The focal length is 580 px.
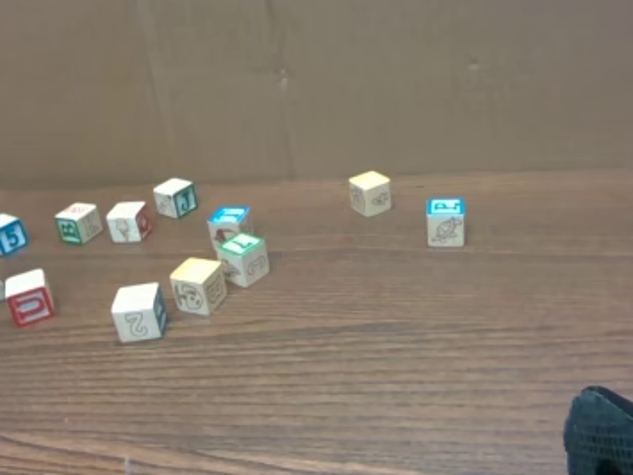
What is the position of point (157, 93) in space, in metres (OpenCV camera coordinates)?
(-0.180, -0.163, 0.641)

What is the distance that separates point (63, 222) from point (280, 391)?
32.2cm

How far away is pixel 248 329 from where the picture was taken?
42.3 centimetres

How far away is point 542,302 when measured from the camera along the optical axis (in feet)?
1.353

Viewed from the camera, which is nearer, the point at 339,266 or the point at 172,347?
the point at 172,347

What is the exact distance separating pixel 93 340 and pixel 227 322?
0.332ft

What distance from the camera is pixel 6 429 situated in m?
0.360

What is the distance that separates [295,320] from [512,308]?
153 millimetres

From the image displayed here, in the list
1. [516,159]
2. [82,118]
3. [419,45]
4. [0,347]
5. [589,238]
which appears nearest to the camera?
[0,347]

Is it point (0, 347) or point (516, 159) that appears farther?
point (516, 159)

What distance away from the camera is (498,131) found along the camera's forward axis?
59.2 cm

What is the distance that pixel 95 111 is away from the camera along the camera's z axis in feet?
2.196

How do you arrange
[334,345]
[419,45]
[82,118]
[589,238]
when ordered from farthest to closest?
[82,118], [419,45], [589,238], [334,345]

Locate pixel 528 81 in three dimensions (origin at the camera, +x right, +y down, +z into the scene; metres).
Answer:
(0.206, -0.152, 0.562)

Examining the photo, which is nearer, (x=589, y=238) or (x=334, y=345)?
(x=334, y=345)

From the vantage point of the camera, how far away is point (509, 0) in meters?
0.530

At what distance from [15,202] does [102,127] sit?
0.473 ft

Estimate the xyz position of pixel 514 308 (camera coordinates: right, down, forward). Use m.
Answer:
(0.137, 0.048, 0.412)

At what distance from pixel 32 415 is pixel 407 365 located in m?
0.241

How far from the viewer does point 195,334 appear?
42.3cm

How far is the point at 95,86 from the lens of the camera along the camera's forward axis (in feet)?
2.141

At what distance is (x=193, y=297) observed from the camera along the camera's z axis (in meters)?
0.436

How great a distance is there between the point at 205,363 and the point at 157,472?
0.284 ft
